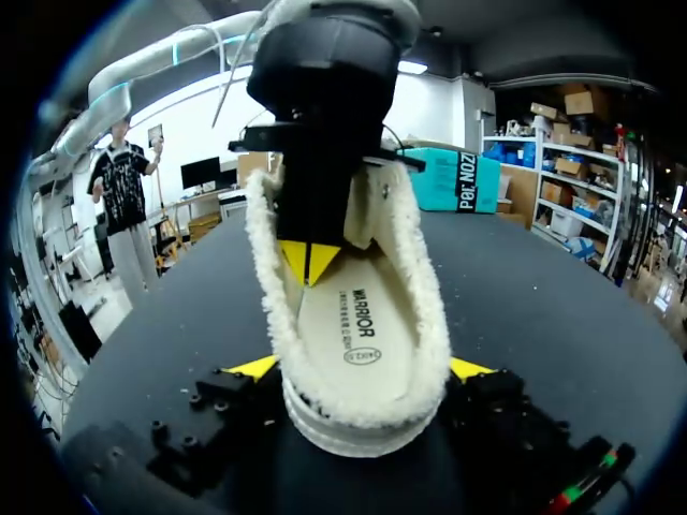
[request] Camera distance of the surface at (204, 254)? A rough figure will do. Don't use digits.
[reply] one foot
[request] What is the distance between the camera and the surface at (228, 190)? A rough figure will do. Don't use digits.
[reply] eight feet
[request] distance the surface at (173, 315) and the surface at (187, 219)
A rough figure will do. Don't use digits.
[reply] eleven feet
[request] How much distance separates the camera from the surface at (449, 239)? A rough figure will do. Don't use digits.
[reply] one foot
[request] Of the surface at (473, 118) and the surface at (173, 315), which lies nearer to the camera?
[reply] the surface at (173, 315)
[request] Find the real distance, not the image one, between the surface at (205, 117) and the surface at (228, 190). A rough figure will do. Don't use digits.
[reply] four feet
